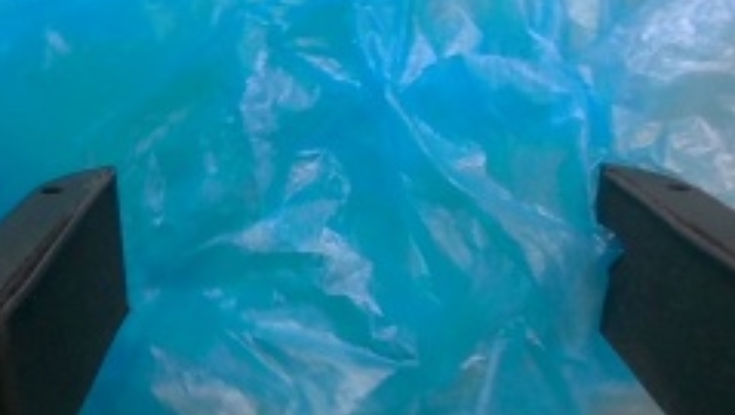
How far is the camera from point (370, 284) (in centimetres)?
11.2

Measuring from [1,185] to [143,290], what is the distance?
41 mm

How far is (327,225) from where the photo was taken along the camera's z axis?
0.388 feet

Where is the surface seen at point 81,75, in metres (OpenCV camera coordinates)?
(-0.061, -0.028, 0.136)

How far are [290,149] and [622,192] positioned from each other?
60 millimetres

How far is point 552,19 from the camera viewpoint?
15.1cm

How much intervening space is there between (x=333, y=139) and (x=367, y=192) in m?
0.01

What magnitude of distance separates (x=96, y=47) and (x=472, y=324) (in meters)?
0.10

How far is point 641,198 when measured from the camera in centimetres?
9.9

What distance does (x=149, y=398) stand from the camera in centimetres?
9.6

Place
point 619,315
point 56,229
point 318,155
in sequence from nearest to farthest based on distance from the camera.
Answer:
point 56,229, point 619,315, point 318,155

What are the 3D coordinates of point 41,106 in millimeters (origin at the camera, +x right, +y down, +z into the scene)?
(-68, -21, 133)

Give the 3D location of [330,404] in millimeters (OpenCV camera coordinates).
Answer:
(-5, 28, 96)

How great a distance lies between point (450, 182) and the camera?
12.0 centimetres

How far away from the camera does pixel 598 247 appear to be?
113 millimetres

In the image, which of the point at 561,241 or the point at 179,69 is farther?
the point at 179,69

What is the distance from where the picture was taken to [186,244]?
0.12 metres

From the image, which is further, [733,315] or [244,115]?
[244,115]

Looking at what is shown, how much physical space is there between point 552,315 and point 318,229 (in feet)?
0.13

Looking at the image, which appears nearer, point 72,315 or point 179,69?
point 72,315

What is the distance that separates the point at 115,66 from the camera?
0.451 ft

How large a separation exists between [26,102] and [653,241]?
0.12 m

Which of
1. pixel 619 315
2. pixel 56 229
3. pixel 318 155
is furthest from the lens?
pixel 318 155
